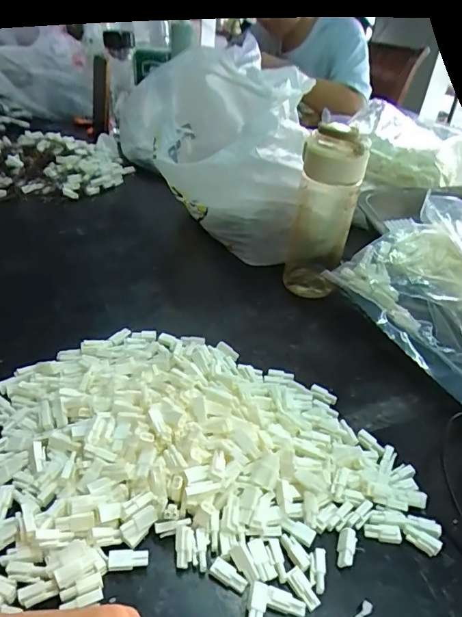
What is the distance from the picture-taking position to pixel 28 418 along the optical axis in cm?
37.8

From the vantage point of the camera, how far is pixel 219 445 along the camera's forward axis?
13.61 inches

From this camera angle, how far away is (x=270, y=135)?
21.18 inches

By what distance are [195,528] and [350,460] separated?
13.3cm

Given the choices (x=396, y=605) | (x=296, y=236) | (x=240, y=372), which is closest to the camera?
(x=396, y=605)

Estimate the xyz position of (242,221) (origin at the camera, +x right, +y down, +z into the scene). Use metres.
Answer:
(0.017, -0.121, 0.626)

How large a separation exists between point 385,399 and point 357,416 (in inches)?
1.64

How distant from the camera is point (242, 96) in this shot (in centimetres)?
66.9

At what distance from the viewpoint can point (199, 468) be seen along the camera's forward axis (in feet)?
1.085

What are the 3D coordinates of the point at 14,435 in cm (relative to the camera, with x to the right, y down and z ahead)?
(-17.5, 10.3, 36.4)

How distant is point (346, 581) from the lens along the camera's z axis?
30.0 cm

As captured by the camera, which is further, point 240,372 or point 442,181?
point 442,181

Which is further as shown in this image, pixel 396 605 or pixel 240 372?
pixel 240 372

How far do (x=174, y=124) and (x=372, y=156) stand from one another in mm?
318

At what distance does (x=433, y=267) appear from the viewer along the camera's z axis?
48.8 cm

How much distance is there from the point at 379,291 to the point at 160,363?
24.6 cm

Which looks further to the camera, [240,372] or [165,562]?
[240,372]

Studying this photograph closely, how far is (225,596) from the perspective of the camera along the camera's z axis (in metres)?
0.288

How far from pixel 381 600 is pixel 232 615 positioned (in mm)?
98

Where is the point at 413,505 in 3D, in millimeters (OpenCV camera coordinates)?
(140, 150, 343)

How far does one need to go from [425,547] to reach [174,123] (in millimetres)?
599

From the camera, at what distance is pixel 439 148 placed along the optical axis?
781 millimetres

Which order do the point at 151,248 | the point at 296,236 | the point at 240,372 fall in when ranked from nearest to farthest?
the point at 240,372
the point at 296,236
the point at 151,248
